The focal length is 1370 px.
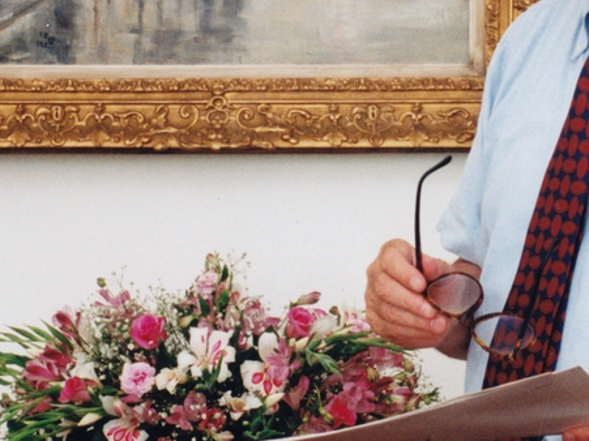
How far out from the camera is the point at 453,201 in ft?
6.39

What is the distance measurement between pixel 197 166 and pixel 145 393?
605mm

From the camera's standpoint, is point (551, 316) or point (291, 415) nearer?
point (551, 316)

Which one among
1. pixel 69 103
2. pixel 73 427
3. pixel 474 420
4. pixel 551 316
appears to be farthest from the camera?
pixel 69 103

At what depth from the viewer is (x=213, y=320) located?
2169mm

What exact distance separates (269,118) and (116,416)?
685 mm

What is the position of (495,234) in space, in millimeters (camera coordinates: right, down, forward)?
(257, 17, 1763)

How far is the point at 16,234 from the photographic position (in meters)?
2.58

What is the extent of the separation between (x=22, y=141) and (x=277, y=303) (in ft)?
1.86

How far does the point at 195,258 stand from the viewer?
260 cm

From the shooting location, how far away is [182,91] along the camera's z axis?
8.33 feet

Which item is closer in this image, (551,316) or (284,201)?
(551,316)

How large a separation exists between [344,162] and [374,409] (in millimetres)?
598

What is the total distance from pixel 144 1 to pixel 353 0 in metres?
0.39

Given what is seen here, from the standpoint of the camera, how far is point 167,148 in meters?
2.54

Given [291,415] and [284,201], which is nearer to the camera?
[291,415]

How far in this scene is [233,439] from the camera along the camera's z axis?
6.94 ft

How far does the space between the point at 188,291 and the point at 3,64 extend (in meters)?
0.63

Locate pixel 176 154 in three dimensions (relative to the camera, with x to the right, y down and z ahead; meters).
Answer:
(-0.22, -0.12, 2.57)

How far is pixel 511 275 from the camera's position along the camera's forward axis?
172 cm

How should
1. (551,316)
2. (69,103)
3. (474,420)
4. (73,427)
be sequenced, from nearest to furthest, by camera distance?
(474,420) < (551,316) < (73,427) < (69,103)

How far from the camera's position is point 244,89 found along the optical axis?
2542 millimetres

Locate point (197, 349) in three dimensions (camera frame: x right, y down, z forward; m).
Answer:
(-0.15, 0.20, 2.12)
